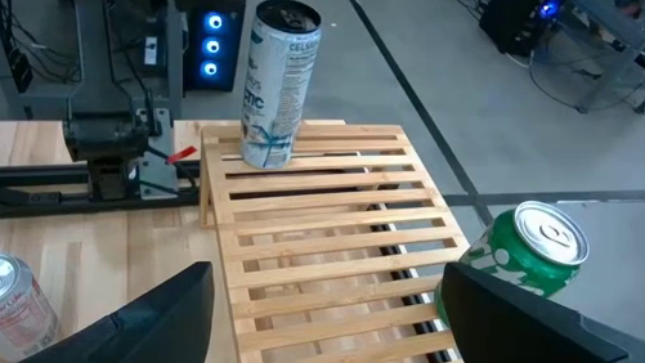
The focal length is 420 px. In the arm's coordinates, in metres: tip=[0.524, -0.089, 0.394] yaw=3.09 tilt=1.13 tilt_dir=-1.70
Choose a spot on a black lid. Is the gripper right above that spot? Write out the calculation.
Black lid: at (286, 14)
Where the gripper would land: below the picture
Error right in the picture ≈ -0.016 m
Error up in the picture ≈ 0.295 m
Picture right, in the arm's axes = (cos(yaw), sin(yaw)) = (cos(3.09), sin(3.09)) = (-0.999, 0.052)
Picture up, in the arm's axes = (-sin(yaw), cos(yaw)) = (-0.052, -0.999)
Move = error right × picture right + error up × picture up = -0.016 × (-0.999, 0.052) + 0.295 × (-0.052, -0.999) = (0.001, -0.296) m
New position = tip + move = (0.524, -0.089) + (0.001, -0.296) = (0.525, -0.385) m
Distance to move = √(0.001² + (-0.296)²) = 0.296 m
Lined up (within 0.02 m)? 0.296 ≥ 0.02, so no
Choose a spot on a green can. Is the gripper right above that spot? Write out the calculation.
Green can: at (529, 250)
Where the gripper would land: below the picture
Error right in the picture ≈ 0.163 m
Error up in the picture ≈ 0.115 m
Picture right, in the arm's axes = (cos(yaw), sin(yaw)) = (cos(3.09), sin(3.09)) = (-0.999, 0.052)
Picture up, in the arm's axes = (-sin(yaw), cos(yaw)) = (-0.052, -0.999)
Move = error right × picture right + error up × picture up = 0.163 × (-0.999, 0.052) + 0.115 × (-0.052, -0.999) = (-0.169, -0.106) m
New position = tip + move = (0.524, -0.089) + (-0.169, -0.106) = (0.355, -0.195) m
Distance to move = √((-0.169)² + (-0.106)²) = 0.199 m
Lined up (within 0.02 m)? 0.199 ≥ 0.02, so no
